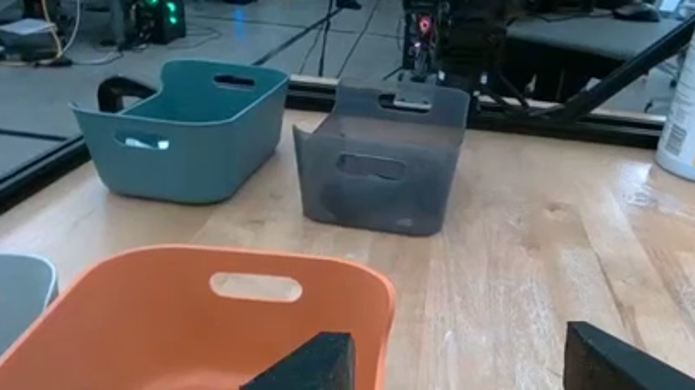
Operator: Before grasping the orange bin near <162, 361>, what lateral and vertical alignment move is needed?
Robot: 5.6 in left / 4.2 in down
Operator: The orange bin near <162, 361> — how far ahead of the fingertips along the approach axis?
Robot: 6.4 in
